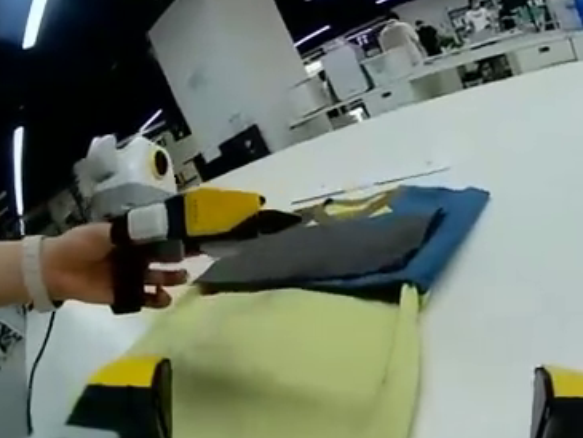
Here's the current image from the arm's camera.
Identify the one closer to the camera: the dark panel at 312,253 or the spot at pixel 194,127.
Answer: Looks like the dark panel at 312,253.
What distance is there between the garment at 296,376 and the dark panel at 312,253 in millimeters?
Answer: Best guess: 163 mm.
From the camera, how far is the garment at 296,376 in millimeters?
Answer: Estimated at 208 mm.
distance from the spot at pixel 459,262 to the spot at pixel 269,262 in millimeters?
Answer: Around 215 mm.
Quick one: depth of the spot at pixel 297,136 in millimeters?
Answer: The depth is 3025 mm.
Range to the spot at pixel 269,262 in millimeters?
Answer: Maybe 381 mm.
